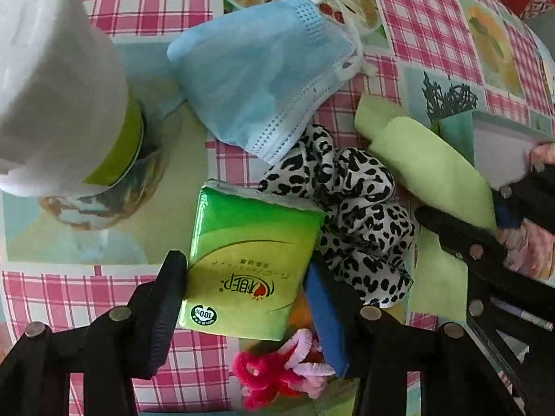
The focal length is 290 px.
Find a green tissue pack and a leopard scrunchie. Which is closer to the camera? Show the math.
Green tissue pack: pixel (250, 261), depth ≈ 10.4 cm
Leopard scrunchie: pixel (343, 209), depth ≈ 12.8 cm
Depths: 10.4 < 12.8
Closer to the camera: green tissue pack
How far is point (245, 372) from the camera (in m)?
0.12
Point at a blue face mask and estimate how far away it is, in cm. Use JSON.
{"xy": [267, 80], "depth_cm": 12.5}
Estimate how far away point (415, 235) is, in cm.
16.1
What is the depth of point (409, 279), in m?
0.12
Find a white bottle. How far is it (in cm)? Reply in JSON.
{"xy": [9, 70], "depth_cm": 3.4}
